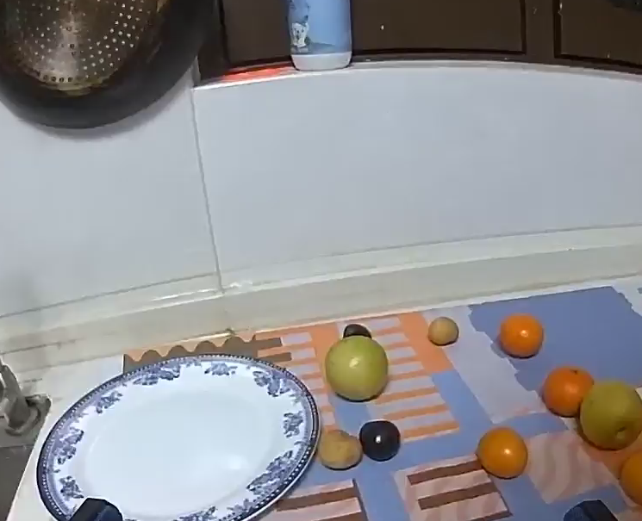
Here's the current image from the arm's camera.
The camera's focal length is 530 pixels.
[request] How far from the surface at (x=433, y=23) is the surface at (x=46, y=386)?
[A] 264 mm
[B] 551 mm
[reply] B
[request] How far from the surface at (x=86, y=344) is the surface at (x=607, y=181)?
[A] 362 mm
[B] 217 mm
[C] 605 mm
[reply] C
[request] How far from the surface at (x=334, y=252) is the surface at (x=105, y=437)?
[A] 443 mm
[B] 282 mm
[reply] B
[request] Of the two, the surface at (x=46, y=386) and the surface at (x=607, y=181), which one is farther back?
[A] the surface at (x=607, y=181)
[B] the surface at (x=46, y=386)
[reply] A
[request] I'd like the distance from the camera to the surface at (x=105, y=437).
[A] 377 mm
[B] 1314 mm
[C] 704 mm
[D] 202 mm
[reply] A
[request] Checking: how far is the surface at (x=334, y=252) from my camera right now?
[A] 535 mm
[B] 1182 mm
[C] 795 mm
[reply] A
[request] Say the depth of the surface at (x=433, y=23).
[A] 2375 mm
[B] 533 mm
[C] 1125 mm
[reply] B
